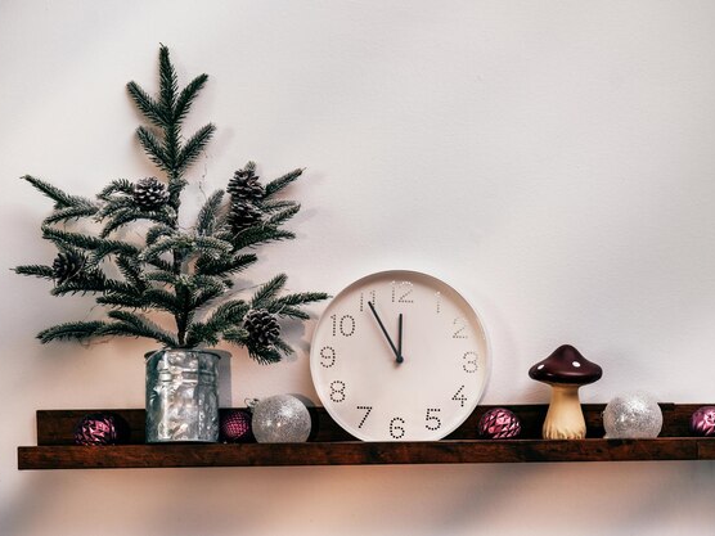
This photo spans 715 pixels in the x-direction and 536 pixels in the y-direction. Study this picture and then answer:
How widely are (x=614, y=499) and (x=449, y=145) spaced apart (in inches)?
26.4

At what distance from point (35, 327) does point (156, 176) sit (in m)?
0.34

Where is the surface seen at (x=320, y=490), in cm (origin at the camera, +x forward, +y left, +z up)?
(192, 6, -38)

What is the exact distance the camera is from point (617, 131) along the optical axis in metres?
1.99

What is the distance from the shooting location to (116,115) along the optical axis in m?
2.01

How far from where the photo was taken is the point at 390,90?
6.59 ft

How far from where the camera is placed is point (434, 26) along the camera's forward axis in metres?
2.02

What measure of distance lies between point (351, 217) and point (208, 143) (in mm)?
285

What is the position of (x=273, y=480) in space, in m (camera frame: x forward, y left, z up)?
(1.93, 0.14, -0.36)

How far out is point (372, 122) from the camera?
6.57 ft

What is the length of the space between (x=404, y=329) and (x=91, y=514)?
24.4 inches

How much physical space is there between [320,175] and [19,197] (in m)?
0.53

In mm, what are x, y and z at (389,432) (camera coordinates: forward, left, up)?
(1875, -52, -273)

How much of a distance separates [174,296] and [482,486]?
2.01 feet

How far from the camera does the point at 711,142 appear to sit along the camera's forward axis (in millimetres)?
1979

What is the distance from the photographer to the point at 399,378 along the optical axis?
1.90 meters

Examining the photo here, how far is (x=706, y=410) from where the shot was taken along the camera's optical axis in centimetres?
182

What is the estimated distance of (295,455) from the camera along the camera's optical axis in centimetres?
174
